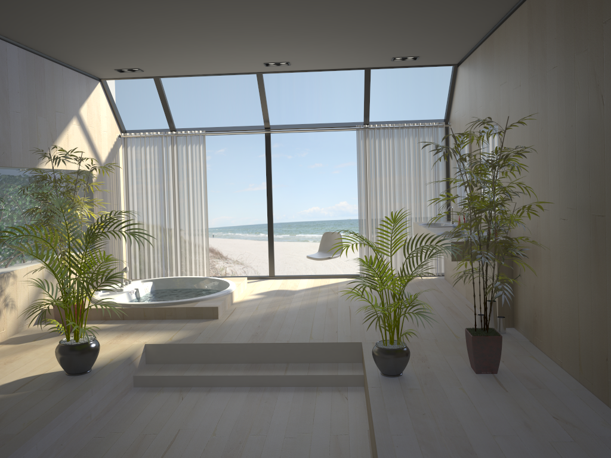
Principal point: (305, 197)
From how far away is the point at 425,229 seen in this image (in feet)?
20.0

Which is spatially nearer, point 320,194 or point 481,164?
point 481,164

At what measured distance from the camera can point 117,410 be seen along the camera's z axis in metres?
3.78

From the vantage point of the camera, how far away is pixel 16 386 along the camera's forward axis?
358 centimetres

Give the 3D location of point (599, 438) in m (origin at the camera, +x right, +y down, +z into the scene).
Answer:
(1.48, 1.21, 2.66)

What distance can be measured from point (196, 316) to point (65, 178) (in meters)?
1.83

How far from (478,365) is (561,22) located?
2369mm

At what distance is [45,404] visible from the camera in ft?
10.7

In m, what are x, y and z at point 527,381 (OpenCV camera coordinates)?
(1.44, 1.20, 3.42)

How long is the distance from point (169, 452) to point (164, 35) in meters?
3.58

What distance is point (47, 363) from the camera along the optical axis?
4.05 m

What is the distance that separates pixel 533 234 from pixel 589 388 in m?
1.26

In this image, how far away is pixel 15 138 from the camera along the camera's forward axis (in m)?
5.01

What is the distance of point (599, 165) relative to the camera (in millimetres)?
3061

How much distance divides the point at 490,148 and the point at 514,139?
73 cm

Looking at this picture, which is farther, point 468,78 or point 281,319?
point 468,78

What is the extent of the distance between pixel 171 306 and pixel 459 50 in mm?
4134

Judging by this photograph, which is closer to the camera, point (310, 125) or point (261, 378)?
point (261, 378)

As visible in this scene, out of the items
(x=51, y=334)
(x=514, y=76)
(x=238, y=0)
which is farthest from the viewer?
(x=51, y=334)

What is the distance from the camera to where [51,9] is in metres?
4.18

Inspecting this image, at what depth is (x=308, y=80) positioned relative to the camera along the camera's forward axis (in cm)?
1756

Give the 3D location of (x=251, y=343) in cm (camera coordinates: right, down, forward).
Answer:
(-45, 122, 443)

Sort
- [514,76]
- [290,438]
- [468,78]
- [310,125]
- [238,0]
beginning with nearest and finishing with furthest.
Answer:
1. [290,438]
2. [238,0]
3. [514,76]
4. [468,78]
5. [310,125]
